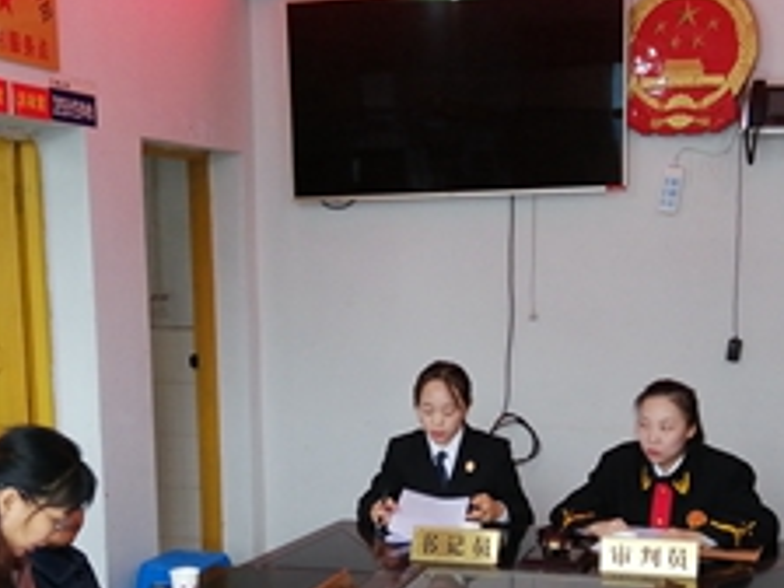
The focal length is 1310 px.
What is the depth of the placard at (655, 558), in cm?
326.8
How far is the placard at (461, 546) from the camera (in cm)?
345.7
